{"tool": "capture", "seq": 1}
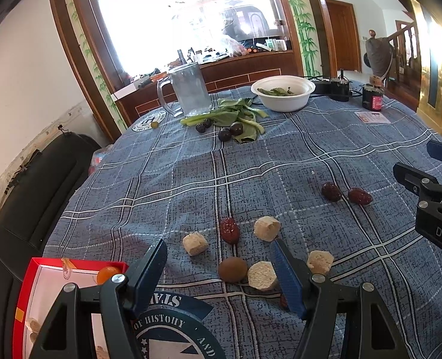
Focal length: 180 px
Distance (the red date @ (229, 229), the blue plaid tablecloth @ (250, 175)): 9.4 centimeters
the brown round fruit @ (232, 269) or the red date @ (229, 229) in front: The brown round fruit
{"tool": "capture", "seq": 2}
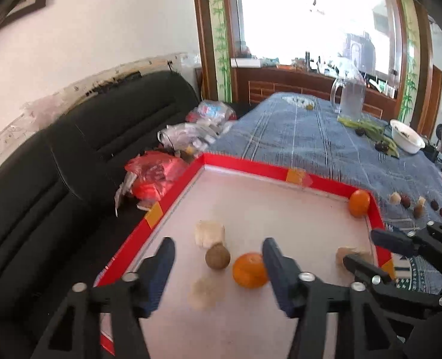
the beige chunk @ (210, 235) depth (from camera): 15.9 centimeters
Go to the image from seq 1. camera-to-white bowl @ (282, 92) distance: 36.7 centimeters
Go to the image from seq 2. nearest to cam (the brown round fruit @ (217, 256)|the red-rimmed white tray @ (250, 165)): The brown round fruit
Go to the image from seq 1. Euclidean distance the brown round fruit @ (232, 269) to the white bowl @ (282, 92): 37.7 centimeters
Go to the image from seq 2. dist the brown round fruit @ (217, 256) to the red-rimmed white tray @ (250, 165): 14.5 centimeters
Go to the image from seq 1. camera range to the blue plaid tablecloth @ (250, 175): 24.9 centimeters
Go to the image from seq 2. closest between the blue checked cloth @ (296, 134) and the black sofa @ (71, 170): The blue checked cloth
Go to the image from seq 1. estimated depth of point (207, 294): 14.3 centimeters
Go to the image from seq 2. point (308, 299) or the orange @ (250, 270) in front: Point (308, 299)
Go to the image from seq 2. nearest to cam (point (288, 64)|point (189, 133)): Point (189, 133)
